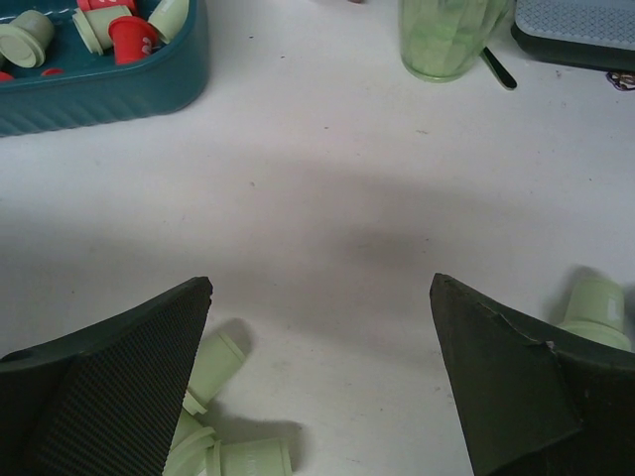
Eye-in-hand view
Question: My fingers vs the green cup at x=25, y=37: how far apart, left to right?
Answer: Left 24 centimetres

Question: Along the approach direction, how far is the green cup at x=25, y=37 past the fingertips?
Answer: 25 centimetres

